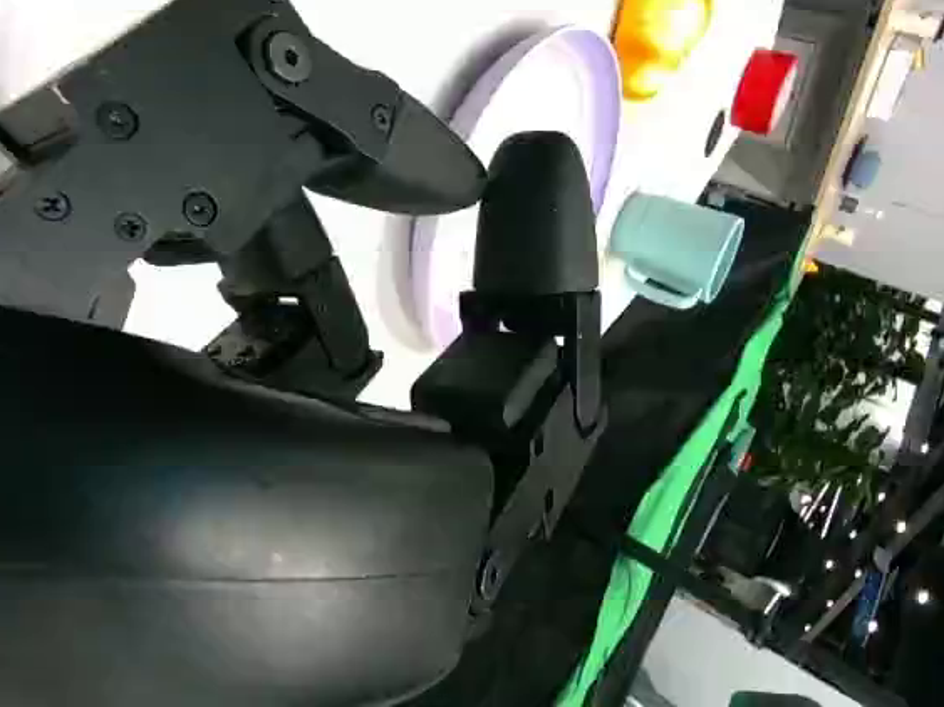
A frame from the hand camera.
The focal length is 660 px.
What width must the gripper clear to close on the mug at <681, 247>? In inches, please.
Roughly 4.2 inches.
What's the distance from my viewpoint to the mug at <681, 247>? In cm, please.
Depth: 53.5 centimetres.
